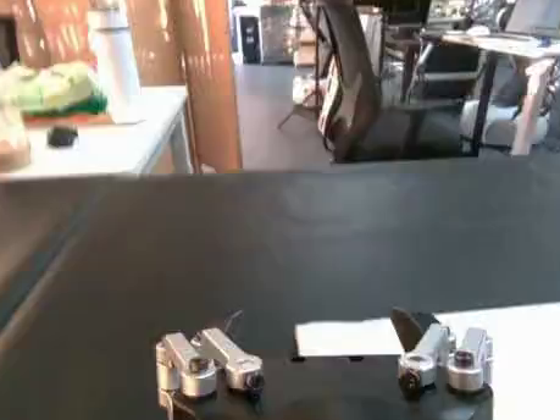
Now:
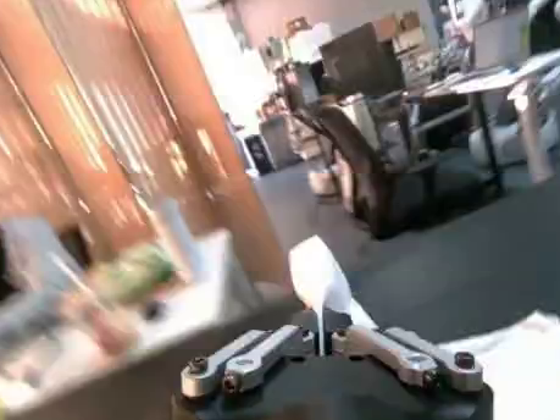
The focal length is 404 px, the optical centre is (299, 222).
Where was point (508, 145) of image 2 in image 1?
[494, 127]
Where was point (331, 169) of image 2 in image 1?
[318, 82]
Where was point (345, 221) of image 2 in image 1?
[313, 137]
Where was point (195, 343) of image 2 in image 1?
[95, 185]
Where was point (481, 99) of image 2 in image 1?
[494, 67]
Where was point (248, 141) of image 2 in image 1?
[243, 20]
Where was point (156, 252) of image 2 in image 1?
[89, 75]
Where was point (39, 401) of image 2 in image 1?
out of view
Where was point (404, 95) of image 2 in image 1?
[421, 31]
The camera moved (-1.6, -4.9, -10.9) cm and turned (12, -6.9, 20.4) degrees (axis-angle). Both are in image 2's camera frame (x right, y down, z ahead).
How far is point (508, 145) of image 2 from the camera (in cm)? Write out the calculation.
In image 1: (494, 127)
Lens distortion: small
Without the rotation = (494, 127) rotated by (-12, 6.9, -20.4) degrees = (514, 138)
Shift in y = 138 - 145 = -7 px, too small to triangulate
Estimated depth ≈ 275.3 cm
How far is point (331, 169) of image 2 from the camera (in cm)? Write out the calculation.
In image 1: (318, 82)
Lens distortion: small
Without the rotation = (318, 82) rotated by (-12, 6.9, -20.4) degrees = (331, 163)
Shift in y = 163 - 169 = -6 px, too small to triangulate
Estimated depth ≈ 386.8 cm
